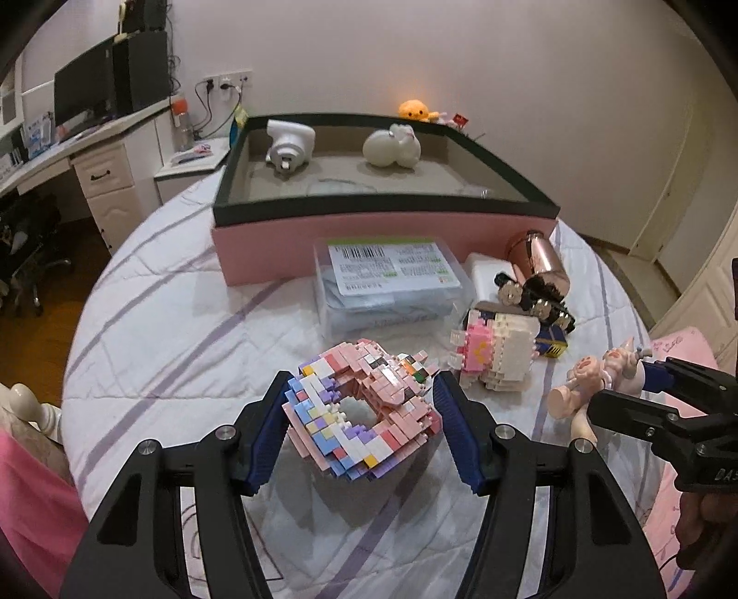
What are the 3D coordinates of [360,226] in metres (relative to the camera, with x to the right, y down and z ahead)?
(-0.001, -0.047, 0.168)

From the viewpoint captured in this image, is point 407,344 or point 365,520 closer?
point 365,520

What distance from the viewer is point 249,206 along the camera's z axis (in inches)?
5.57

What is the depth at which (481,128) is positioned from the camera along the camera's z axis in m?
1.224

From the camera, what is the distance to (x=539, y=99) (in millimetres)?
1048

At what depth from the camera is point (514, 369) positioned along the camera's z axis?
0.433 feet

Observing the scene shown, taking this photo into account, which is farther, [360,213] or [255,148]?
[255,148]

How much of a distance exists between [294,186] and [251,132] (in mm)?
119

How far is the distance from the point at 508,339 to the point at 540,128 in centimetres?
177.5

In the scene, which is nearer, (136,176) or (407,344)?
(407,344)

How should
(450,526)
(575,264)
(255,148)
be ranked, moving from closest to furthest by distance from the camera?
(450,526), (575,264), (255,148)

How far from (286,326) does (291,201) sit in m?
0.071

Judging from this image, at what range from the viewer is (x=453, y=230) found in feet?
0.625

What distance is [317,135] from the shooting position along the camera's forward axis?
31.5cm

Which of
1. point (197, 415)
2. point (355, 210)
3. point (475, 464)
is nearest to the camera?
point (475, 464)

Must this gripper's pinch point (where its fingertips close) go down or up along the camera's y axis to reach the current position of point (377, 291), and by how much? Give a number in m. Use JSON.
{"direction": "up", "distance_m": 0.041}

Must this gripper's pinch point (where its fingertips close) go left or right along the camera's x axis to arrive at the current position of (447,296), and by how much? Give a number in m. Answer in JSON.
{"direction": "right", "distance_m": 0.047}

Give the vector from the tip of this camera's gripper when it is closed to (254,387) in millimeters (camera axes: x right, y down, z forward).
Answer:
(-54, 8, 1)

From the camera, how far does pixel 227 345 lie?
0.474 ft

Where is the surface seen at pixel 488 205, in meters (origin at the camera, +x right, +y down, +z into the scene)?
(0.091, -0.071, 0.183)

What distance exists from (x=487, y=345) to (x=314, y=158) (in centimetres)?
29.5

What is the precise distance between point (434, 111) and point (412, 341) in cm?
143.3

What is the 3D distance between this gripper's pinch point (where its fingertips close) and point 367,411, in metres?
0.017

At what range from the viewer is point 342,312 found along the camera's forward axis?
5.49 inches

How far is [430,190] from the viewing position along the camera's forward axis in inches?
11.55

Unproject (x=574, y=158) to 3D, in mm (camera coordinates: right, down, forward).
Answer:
(1418, -966, 1319)

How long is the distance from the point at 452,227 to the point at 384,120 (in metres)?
0.237
